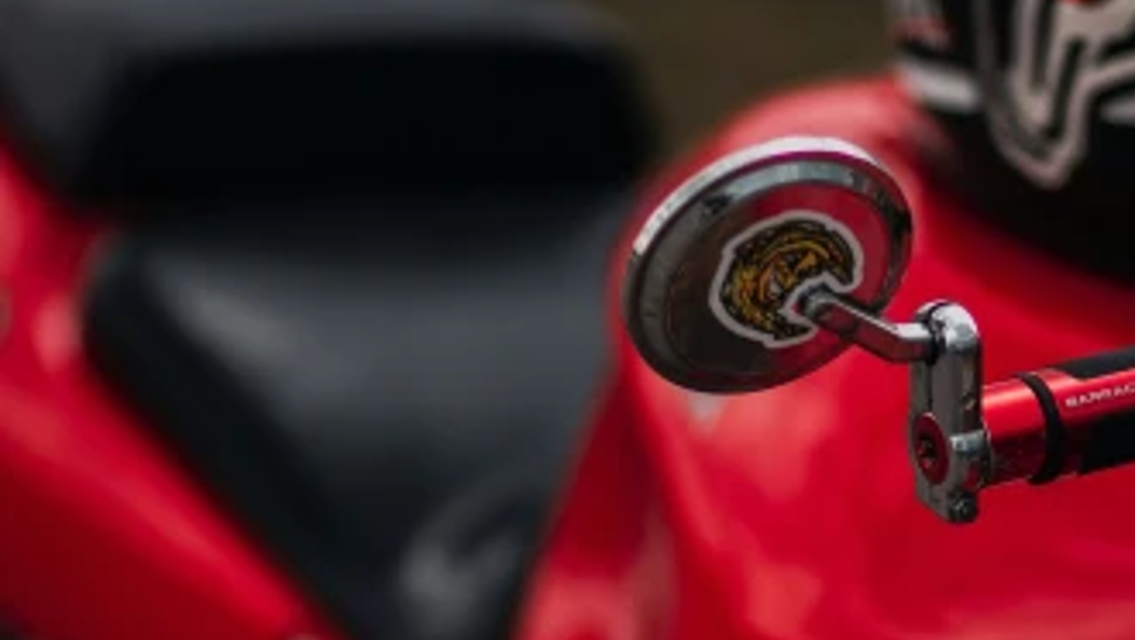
Determine whether the black motorcycle seat at column 376, row 400 is narrower than 0.45 meters.
A: No
B: Yes
B
